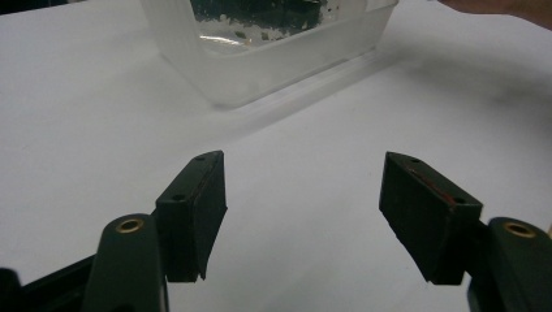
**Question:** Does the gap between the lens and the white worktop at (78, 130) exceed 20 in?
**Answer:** No

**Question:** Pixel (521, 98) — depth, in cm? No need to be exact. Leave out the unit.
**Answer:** 28

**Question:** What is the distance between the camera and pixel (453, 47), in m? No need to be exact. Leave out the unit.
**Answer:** 0.34

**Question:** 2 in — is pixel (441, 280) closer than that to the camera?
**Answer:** No

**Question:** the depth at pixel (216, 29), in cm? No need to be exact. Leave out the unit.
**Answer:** 31

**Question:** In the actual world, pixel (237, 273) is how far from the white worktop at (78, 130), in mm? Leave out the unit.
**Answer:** 159

